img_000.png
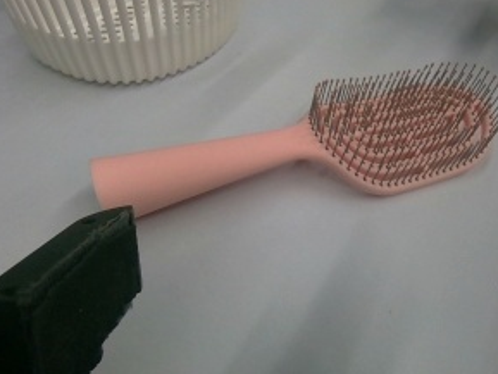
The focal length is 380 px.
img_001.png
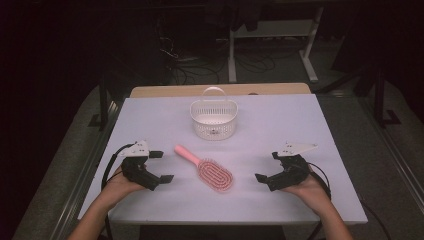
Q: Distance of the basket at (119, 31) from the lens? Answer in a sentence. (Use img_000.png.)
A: Judging by eye, the basket at (119, 31) is 210mm from the camera.
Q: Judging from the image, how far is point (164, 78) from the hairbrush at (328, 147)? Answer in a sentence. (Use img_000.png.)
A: The direct distance between point (164, 78) and the hairbrush at (328, 147) works out to 121mm.
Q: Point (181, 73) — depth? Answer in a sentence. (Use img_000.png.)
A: The range from the camera to point (181, 73) is 256mm.
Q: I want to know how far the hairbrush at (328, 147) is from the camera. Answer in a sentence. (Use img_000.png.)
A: The distance between the camera and the hairbrush at (328, 147) comes out to 197mm.
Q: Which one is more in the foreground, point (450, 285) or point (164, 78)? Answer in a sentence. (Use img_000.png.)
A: In the depth comparison of point (450, 285) and point (164, 78), the closer one is point (450, 285).
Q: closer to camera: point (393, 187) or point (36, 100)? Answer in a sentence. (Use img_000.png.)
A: In the comparison between point (393, 187) and point (36, 100), the closer to the camera is point (393, 187).
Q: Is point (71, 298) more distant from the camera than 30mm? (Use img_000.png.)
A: yes
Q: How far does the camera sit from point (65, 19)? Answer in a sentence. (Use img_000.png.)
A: The distance between the camera and point (65, 19) comes out to 203mm.
